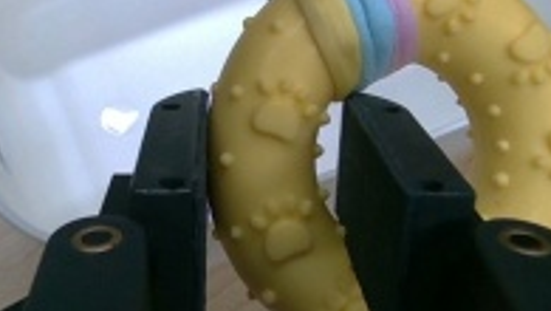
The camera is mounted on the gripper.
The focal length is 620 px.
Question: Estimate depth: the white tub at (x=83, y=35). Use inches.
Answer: About 11.9 in.

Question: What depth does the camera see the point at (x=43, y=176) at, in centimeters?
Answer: About 27.5 cm.

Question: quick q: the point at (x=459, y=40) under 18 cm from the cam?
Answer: Yes.

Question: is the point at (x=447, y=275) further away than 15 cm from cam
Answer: No.

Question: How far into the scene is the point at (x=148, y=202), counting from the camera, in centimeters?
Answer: About 7.2 cm.

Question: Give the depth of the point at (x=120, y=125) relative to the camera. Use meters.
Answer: About 0.296 m.

